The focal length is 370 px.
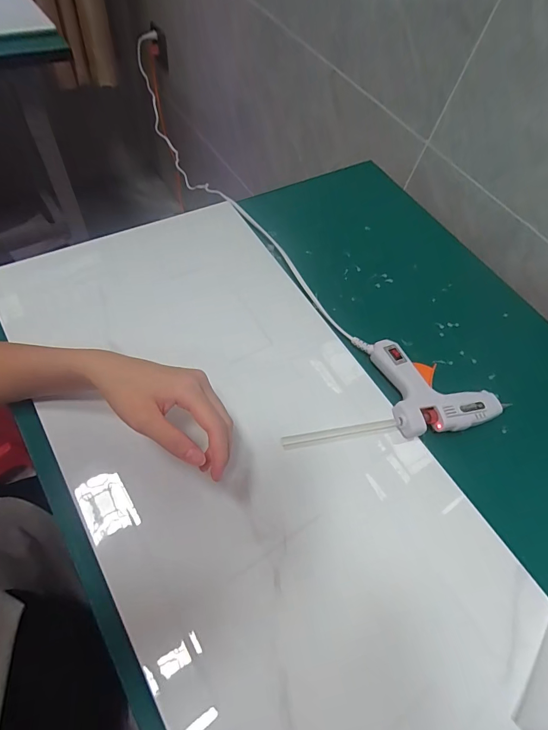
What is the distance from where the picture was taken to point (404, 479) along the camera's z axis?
341 millimetres

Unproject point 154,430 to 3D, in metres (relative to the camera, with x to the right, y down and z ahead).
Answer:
(-0.083, 0.045, 0.259)

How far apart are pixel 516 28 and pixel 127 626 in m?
0.729

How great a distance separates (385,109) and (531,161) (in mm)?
300

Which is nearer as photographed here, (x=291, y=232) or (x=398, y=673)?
(x=398, y=673)

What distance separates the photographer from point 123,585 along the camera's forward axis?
11.59 inches

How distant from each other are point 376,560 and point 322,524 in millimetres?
52

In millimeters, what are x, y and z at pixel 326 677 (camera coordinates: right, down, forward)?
(39, 229, 274)

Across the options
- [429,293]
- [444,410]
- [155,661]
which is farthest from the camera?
[429,293]

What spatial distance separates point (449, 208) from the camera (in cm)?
60.4

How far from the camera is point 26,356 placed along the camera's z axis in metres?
0.309

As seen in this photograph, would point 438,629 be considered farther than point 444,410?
No

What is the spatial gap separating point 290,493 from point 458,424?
18.5 cm

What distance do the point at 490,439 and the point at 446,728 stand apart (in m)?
0.249

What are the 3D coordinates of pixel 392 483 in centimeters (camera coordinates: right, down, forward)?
(10.8, 10.8, 33.8)

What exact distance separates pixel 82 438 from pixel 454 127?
634 mm

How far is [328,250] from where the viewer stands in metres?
0.500

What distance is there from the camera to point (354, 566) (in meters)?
0.307

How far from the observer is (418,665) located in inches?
11.13

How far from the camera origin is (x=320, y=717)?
0.863 feet

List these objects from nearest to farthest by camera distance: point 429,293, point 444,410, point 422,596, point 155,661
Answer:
point 155,661 < point 422,596 < point 444,410 < point 429,293

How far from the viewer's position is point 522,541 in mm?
351

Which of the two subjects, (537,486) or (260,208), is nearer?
(537,486)
